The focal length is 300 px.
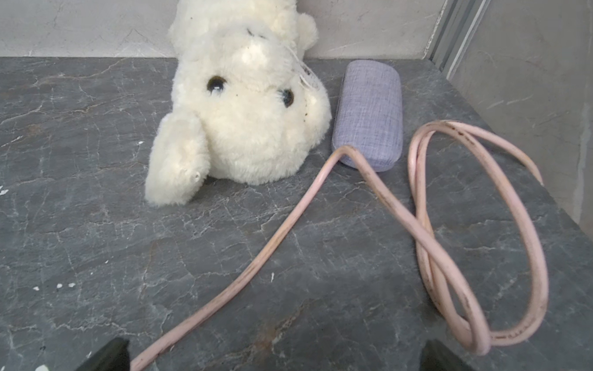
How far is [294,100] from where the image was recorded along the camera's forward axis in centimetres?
21.8

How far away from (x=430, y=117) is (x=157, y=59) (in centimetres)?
34.7

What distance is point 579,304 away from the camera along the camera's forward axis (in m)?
0.21

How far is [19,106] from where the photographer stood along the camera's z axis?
0.947ft

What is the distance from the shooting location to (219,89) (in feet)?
0.68

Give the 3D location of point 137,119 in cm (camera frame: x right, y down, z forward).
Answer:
(-16.5, -6.4, 29.5)

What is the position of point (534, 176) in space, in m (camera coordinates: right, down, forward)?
(0.222, -0.008, 0.291)

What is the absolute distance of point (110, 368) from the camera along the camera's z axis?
0.08 metres

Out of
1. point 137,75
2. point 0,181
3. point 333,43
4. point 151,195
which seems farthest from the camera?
point 333,43

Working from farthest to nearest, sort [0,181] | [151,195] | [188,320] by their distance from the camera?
[0,181], [151,195], [188,320]

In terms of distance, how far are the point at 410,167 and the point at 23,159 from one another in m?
0.34

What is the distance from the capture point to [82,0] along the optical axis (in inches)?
13.56

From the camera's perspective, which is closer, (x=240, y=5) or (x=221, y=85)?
(x=221, y=85)

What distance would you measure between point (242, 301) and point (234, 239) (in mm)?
44

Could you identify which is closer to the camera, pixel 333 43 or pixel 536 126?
pixel 536 126

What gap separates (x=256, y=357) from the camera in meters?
0.17

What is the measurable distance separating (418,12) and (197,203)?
0.39 m

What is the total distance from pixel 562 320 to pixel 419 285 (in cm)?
9.0

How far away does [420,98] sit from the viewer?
1.205 ft

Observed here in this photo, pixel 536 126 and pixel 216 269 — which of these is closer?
pixel 216 269

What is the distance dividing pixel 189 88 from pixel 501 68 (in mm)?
394

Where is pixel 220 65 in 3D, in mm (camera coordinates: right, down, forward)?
(-54, -78, 202)

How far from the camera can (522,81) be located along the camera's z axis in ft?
1.22
